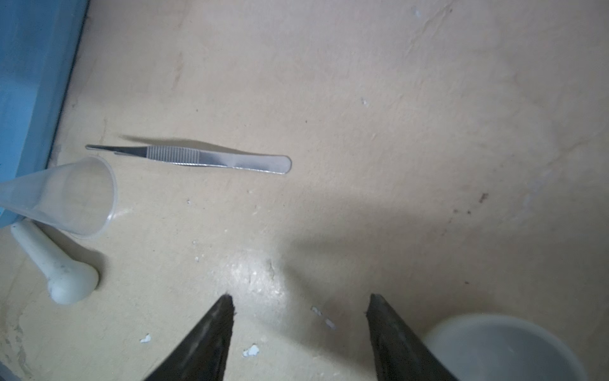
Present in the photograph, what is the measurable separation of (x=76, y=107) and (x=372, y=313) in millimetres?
265

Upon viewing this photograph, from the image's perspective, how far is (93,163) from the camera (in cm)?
17.2

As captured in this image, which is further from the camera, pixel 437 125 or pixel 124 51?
pixel 124 51

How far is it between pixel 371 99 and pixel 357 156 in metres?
0.031

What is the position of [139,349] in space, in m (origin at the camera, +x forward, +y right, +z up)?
(0.149, -0.113, -0.105)

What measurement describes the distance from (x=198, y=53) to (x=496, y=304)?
226mm

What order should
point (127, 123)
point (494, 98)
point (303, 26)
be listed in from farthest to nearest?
1. point (127, 123)
2. point (303, 26)
3. point (494, 98)

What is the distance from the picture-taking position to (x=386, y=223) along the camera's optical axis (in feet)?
0.380

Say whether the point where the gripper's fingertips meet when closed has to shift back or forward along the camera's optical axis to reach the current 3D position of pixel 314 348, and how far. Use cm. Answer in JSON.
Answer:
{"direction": "forward", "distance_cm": 2.6}

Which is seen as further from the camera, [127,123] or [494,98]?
[127,123]

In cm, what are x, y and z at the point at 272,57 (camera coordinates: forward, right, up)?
(13.9, -1.9, 7.9)

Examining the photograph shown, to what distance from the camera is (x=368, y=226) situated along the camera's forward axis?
0.118 metres

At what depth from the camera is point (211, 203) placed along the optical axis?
143 mm

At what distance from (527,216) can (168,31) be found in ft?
0.820

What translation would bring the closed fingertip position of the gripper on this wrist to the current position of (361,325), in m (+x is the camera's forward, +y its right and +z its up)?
(0.021, 0.033, -0.019)

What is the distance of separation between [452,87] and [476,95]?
12mm

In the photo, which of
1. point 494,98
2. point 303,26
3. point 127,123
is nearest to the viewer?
point 494,98

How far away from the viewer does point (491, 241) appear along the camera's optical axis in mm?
104

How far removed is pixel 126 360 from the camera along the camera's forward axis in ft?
0.496

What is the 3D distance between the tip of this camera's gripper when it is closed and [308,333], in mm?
39

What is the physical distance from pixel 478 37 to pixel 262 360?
0.205m

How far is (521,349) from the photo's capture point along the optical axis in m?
0.096

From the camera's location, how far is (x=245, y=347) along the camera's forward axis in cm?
13.0

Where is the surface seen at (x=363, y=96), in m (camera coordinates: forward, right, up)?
(0.124, 0.036, 0.049)

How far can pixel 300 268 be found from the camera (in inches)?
4.95

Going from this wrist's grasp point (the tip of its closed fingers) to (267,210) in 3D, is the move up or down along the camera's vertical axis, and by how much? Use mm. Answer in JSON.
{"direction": "up", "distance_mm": 37}

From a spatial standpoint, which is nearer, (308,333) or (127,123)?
(308,333)
